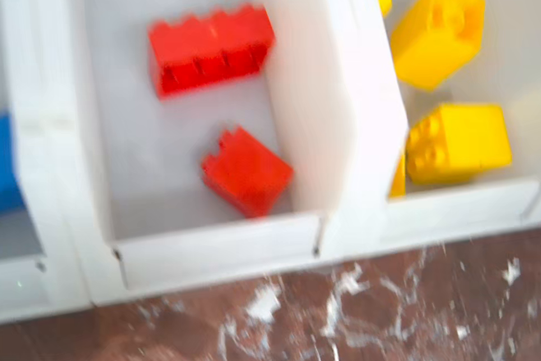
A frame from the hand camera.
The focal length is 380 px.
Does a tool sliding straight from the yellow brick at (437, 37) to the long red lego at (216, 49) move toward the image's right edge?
no
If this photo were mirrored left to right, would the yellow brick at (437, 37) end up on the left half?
yes
